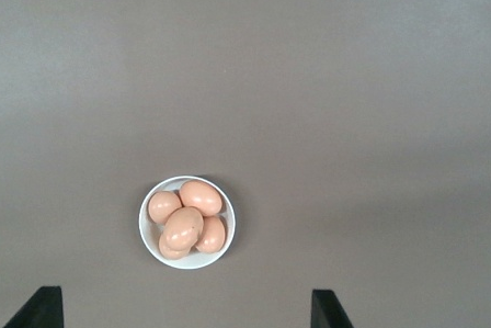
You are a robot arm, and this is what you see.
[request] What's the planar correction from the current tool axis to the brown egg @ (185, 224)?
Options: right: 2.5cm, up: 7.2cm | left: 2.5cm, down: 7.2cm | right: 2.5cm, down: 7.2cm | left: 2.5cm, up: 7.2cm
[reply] left: 2.5cm, down: 7.2cm
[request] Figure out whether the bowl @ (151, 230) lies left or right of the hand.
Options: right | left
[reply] left
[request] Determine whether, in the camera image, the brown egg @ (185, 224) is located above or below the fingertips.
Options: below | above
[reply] above
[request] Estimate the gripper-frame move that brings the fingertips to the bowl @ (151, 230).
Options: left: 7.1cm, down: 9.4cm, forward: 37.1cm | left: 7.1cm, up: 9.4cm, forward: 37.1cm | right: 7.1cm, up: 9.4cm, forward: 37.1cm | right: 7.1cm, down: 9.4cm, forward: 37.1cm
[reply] left: 7.1cm, down: 9.4cm, forward: 37.1cm
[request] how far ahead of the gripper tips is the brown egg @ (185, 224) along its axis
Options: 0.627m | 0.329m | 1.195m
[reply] 0.329m
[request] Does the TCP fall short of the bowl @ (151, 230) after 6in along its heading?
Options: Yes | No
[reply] Yes
